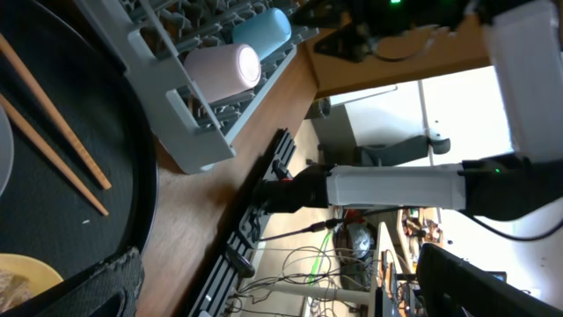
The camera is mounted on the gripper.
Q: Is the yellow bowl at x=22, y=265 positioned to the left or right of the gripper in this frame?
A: left
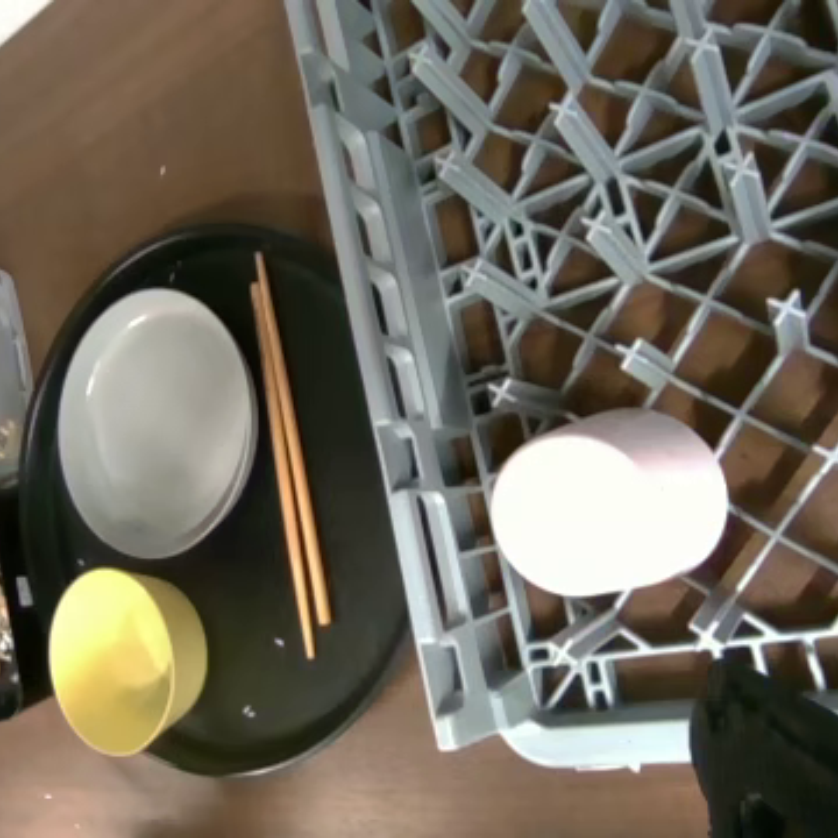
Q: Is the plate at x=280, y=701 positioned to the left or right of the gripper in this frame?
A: left
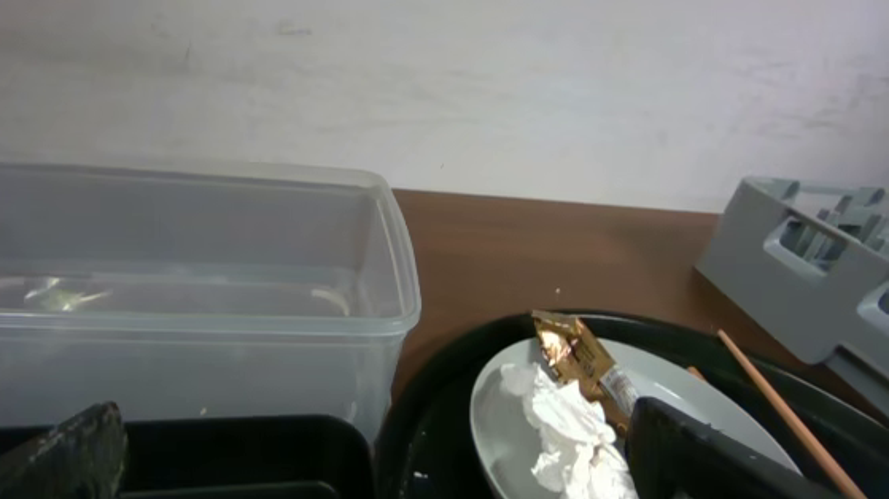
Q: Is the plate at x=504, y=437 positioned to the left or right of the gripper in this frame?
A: right
